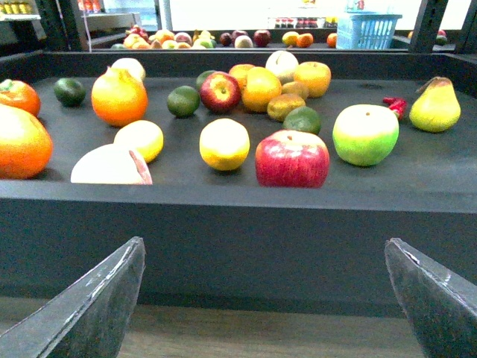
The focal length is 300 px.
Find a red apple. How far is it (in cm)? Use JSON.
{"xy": [291, 158], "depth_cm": 30.3}
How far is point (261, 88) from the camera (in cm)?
58.2
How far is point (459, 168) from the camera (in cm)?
40.3
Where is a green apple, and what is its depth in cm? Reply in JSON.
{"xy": [365, 133], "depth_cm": 38.1}
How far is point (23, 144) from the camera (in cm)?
34.1
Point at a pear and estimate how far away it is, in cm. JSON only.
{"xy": [436, 107], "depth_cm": 49.8}
